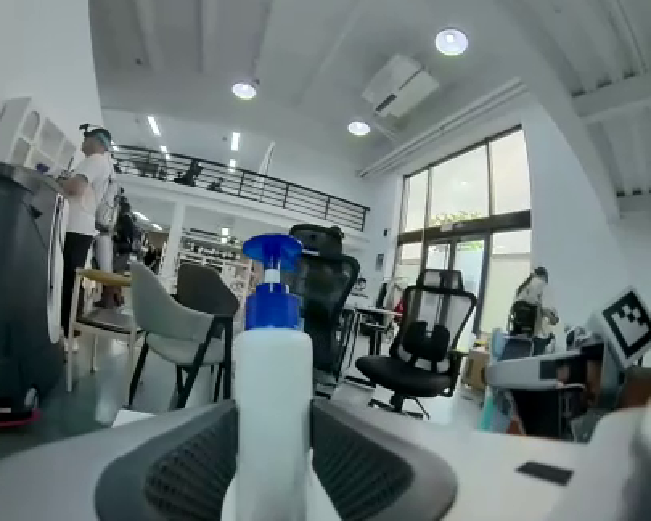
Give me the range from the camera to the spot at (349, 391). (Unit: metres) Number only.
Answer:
2.040
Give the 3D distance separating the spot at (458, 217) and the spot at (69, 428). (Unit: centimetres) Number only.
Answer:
597.5
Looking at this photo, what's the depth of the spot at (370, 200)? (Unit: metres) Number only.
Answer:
7.037
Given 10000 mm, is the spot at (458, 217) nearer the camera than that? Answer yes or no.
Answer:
yes
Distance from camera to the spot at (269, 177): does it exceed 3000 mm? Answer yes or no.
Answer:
yes
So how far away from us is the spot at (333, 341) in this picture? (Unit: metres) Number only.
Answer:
1.316
